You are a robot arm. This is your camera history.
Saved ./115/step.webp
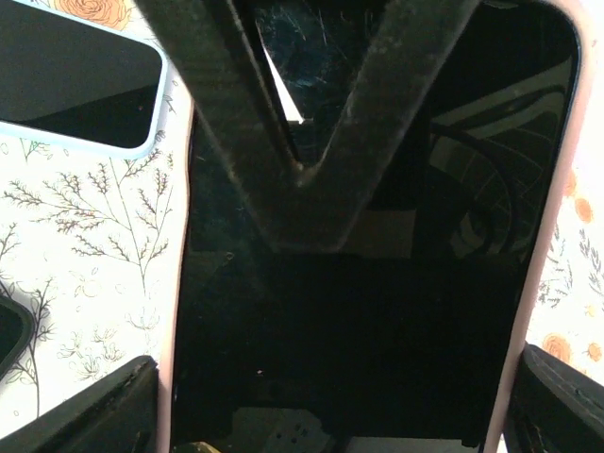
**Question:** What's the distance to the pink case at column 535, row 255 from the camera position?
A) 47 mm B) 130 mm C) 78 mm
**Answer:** C) 78 mm

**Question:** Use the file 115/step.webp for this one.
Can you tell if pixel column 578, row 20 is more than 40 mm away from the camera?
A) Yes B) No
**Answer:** A) Yes

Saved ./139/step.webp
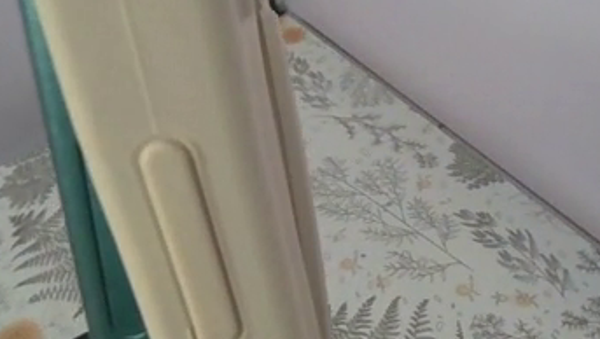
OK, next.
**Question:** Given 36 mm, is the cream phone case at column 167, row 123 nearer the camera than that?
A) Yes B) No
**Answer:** B) No

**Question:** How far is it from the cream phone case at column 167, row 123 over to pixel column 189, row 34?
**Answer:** 6 mm

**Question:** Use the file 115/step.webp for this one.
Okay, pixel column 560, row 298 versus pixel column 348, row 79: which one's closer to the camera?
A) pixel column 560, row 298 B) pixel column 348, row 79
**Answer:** B) pixel column 348, row 79

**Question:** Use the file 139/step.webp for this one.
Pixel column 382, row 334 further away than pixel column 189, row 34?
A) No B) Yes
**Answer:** B) Yes

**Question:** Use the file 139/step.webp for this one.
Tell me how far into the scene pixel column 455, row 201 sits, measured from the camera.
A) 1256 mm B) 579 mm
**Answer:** B) 579 mm

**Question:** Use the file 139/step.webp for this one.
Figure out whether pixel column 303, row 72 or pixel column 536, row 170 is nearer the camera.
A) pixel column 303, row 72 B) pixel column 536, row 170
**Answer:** B) pixel column 536, row 170

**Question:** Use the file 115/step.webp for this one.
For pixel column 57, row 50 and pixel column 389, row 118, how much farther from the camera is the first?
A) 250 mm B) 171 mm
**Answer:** B) 171 mm

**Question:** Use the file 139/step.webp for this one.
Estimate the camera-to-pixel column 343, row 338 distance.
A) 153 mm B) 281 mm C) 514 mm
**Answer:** C) 514 mm

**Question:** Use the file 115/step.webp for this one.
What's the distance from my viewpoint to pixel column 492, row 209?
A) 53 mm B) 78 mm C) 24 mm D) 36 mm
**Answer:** B) 78 mm

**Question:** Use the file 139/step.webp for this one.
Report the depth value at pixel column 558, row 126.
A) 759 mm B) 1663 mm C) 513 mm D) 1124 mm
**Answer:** C) 513 mm

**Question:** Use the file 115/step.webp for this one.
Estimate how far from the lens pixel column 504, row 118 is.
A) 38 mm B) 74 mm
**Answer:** B) 74 mm

